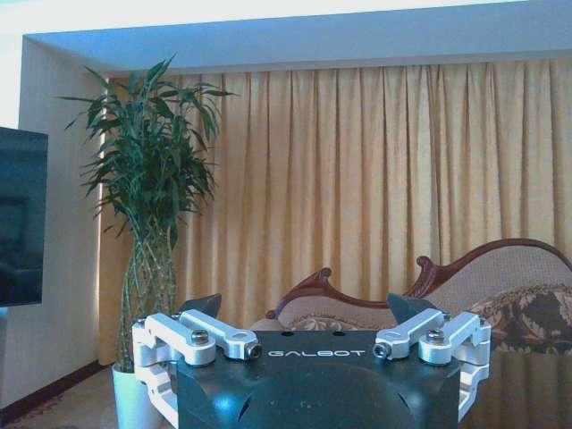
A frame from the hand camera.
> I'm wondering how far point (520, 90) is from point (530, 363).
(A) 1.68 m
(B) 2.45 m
(B)
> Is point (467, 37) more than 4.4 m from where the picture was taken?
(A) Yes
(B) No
(B)
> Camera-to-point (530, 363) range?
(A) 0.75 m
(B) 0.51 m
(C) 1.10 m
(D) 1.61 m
(A)
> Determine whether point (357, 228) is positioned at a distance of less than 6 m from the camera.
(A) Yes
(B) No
(A)
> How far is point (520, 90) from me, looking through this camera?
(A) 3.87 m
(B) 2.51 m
(B)
